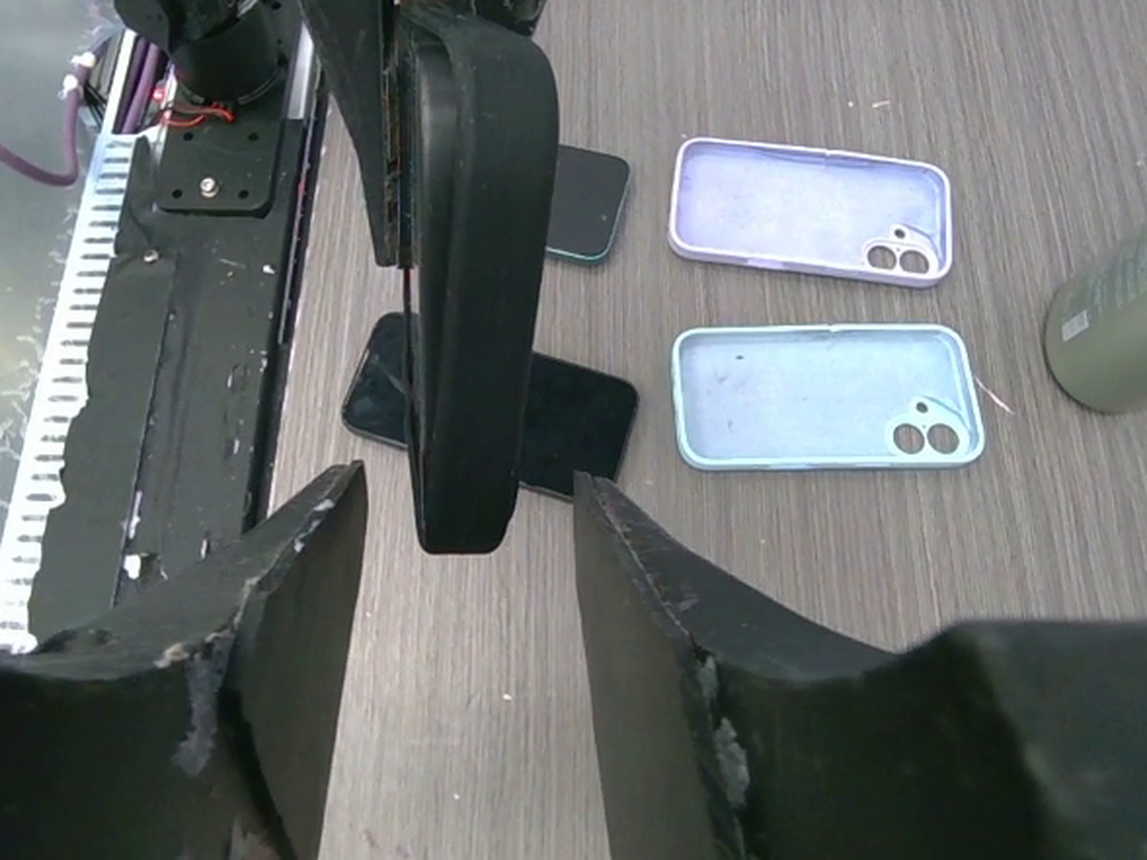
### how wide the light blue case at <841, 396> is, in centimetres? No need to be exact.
It measures about 8 cm.

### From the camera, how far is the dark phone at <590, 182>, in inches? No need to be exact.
Maybe 19 in.

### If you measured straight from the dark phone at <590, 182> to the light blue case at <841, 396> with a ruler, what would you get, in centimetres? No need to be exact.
I'd say 18 cm.

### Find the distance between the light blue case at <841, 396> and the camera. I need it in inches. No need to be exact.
Somewhere near 17 in.

